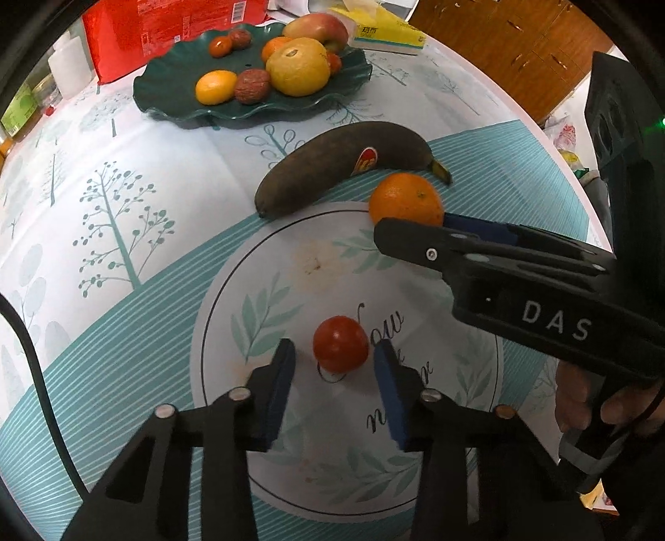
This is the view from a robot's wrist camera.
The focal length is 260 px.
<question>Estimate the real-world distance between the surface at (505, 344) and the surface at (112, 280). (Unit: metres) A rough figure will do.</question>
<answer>0.27m.</answer>
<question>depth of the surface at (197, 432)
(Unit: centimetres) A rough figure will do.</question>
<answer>6cm.</answer>
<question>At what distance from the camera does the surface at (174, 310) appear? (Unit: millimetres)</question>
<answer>121mm.</answer>
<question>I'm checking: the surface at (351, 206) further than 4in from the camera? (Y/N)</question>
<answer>Y.</answer>
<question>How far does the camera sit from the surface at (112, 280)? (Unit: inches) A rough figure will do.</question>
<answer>5in.</answer>
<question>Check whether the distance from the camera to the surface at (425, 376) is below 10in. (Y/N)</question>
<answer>Y.</answer>
